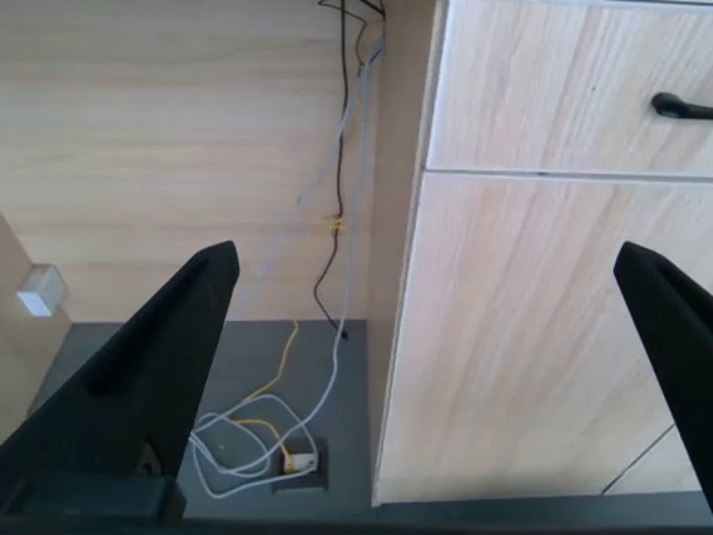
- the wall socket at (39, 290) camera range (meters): 1.117
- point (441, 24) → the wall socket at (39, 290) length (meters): 1.095
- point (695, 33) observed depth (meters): 0.302
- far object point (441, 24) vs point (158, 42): point (158, 42)
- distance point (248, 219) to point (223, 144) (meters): 0.172
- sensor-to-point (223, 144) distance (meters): 0.954
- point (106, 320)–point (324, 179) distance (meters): 0.702
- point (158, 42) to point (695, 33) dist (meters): 0.767
